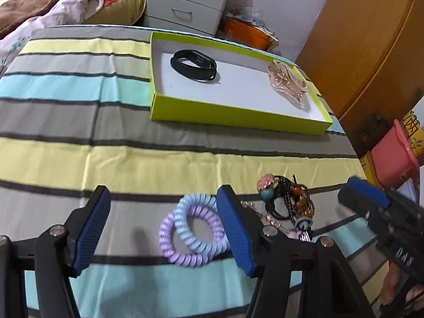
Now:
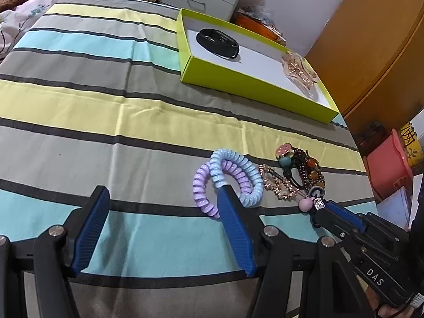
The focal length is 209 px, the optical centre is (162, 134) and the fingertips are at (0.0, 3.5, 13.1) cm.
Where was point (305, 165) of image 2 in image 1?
[290, 194]
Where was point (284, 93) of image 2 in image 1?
[266, 115]
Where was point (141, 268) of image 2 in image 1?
[111, 312]
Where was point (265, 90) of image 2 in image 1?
[244, 116]
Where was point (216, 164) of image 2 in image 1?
[180, 215]
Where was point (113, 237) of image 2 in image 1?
[84, 286]
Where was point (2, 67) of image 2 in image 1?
out of view
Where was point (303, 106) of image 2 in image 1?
[290, 124]
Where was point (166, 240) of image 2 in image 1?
[133, 288]
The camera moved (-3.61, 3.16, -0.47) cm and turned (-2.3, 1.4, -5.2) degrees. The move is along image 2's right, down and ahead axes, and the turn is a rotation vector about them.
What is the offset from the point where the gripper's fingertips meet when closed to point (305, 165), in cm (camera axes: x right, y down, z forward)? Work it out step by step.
In image 1: (290, 194)
Lens distortion: too large to triangulate
Depth ≈ 19.2 cm
Right of the camera ≈ 15.9 cm
Down from the camera ≈ 3.5 cm
From the fingertips = (right, down, depth) - fingertips = (15.9, 3.5, 19.2) - (0.0, 3.5, 13.1) = (15.9, 0.0, 6.1) cm
Would closing now pinch that exact spot? no
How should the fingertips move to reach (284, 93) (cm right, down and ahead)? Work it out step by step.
In image 1: (266, 115)
Lens distortion: too large to triangulate
Depth ≈ 22.4 cm
Right of the camera ≈ 15.2 cm
Down from the camera ≈ -5.2 cm
From the fingertips = (right, down, depth) - fingertips = (15.2, -5.2, 22.4) - (0.0, 3.5, 13.1) = (15.2, -8.7, 9.3) cm
Would closing now pinch that exact spot? no
